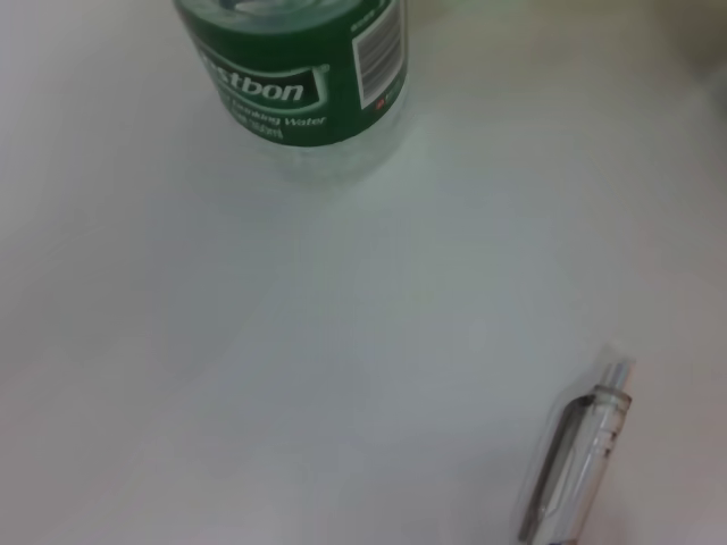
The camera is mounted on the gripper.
- pixel (400, 183) z-depth (millimetres): 230
- distance pixel (34, 499) to pixel (93, 405) (millimetres): 31
- pixel (139, 425) camera distance (millimetres): 210
- Distance (pixel (491, 285), pixel (286, 346)) (millimetres): 67
- real distance pixel (400, 183) to pixel (297, 288) (millimetres): 50
